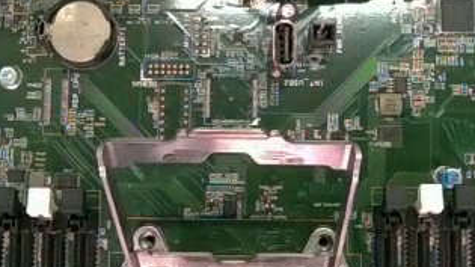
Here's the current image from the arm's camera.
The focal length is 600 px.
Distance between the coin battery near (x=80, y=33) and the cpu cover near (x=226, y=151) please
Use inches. 2.4 in
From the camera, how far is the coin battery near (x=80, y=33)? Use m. About 0.190 m.
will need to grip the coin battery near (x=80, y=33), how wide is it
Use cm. I'd put it at 2.0 cm.
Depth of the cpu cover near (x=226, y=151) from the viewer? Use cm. I'd estimate 19.2 cm.
